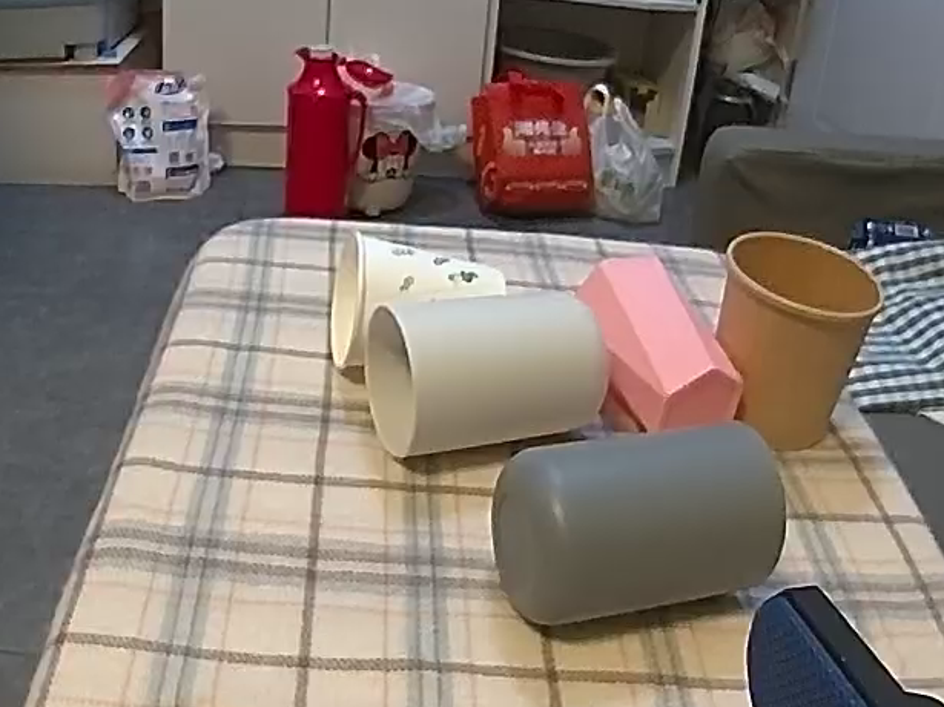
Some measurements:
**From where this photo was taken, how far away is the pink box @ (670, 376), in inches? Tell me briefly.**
The pink box @ (670, 376) sits 17.4 inches from the camera.

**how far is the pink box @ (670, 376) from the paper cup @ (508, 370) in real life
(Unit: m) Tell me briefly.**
The paper cup @ (508, 370) and the pink box @ (670, 376) sit about 0.085 metres from each other.

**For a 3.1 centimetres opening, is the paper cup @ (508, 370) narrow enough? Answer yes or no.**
No.

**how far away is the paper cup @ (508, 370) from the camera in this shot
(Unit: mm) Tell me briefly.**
The paper cup @ (508, 370) is at a depth of 423 millimetres.

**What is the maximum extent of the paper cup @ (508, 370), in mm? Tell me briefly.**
At full length, the paper cup @ (508, 370) measures close to 116 millimetres.

